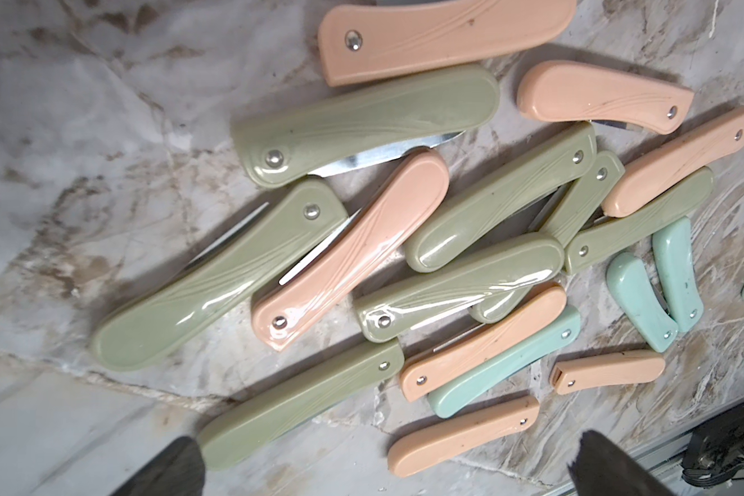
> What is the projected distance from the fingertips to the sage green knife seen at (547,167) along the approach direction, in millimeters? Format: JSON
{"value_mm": 99}
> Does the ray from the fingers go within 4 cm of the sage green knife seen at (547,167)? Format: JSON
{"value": false}
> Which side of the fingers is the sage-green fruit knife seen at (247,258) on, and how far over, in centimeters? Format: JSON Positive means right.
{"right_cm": -5.0}
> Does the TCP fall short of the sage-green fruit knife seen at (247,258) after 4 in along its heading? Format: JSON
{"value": false}
